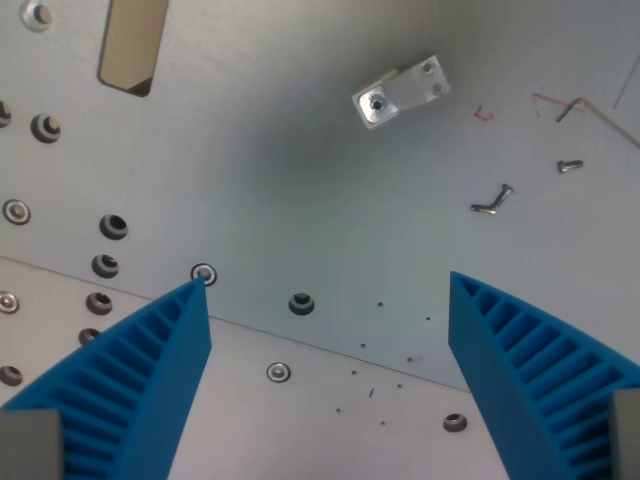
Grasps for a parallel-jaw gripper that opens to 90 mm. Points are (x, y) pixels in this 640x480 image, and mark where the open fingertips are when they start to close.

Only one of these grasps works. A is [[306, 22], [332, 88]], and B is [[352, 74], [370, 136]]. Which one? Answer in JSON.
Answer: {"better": "B", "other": "misses"}

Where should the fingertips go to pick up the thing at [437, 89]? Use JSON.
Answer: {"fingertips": [[380, 53], [412, 121]]}

